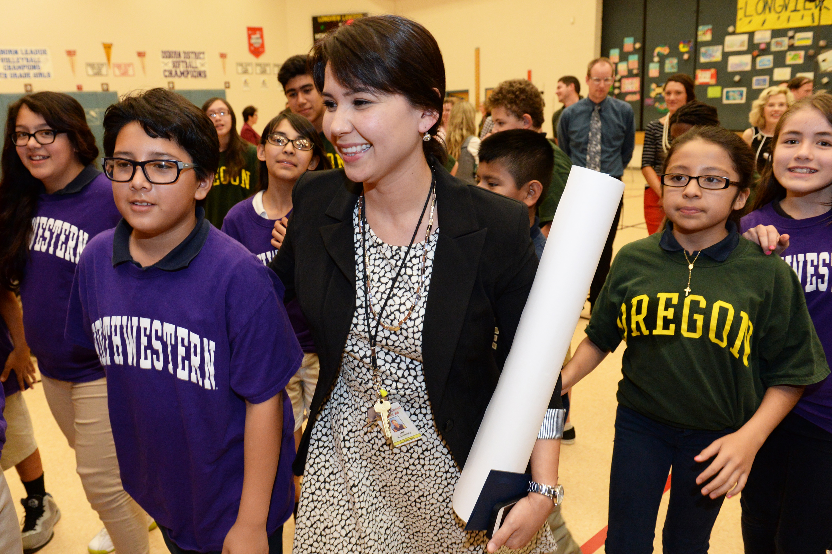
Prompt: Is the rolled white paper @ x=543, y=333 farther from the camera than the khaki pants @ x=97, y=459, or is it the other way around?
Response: khaki pants

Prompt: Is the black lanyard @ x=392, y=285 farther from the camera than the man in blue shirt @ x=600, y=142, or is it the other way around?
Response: man in blue shirt

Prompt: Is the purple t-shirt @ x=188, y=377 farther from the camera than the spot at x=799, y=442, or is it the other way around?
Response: spot at x=799, y=442

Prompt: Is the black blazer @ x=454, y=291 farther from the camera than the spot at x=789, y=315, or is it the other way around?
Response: spot at x=789, y=315

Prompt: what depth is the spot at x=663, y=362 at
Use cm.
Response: 136.4

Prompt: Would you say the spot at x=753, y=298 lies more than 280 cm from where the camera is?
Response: nope

